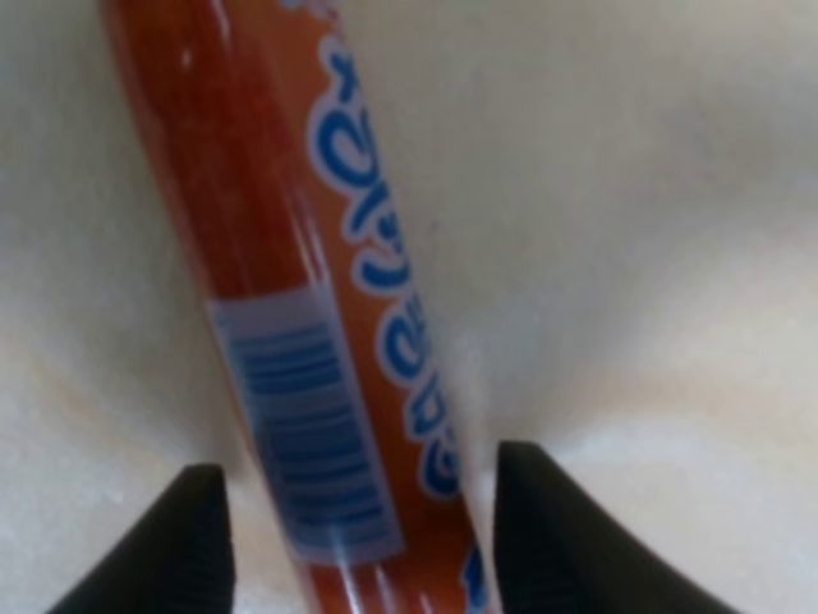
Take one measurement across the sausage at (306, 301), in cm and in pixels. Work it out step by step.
True size: about 2.6 cm
Edge pixels: (215, 332), (409, 268)
Size in pixels = sqrt((409 - 215)^2 + (332 - 268)^2) = 204 px
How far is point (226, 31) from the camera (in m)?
0.08
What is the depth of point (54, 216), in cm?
11.5
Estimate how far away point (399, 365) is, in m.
0.10
